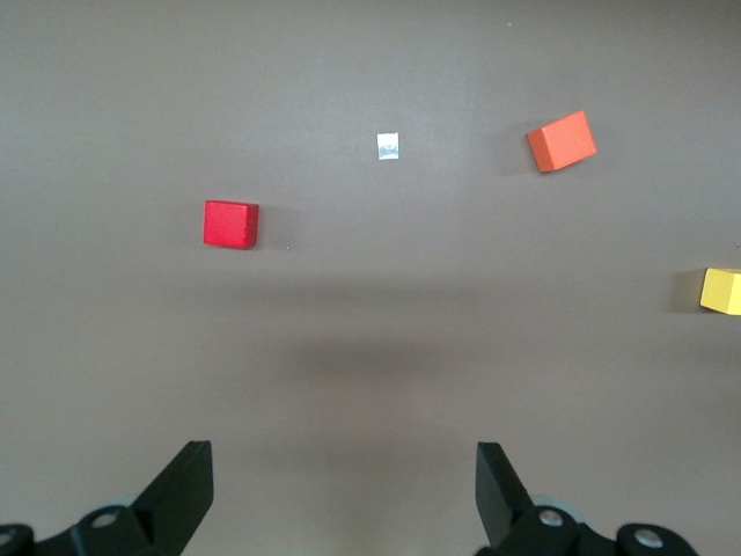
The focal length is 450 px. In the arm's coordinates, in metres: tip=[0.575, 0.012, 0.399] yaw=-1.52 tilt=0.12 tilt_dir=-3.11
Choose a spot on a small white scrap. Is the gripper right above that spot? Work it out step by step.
Small white scrap: pixel (389, 147)
Spot straight below the gripper: (366, 267)
Offset right in the picture ≈ 0.029 m
Offset up in the picture ≈ 0.144 m
Picture right, in the arm's axes = (cos(yaw), sin(yaw)) = (cos(-1.52), sin(-1.52)) = (0.051, -0.999)
Picture up, in the arm's axes = (-sin(yaw), cos(yaw)) = (0.999, 0.051)
Move = offset right · picture right + offset up · picture up = 0.029 · (0.051, -0.999) + 0.144 · (0.999, 0.051) = (0.145, -0.022) m
New position = tip + move = (0.575, 0.012) + (0.145, -0.022) = (0.720, -0.010) m
Distance to move = √(0.145² + (-0.022)²) = 0.147 m
Lined up (within 0.02 m)? 0.147 ≥ 0.02, so no
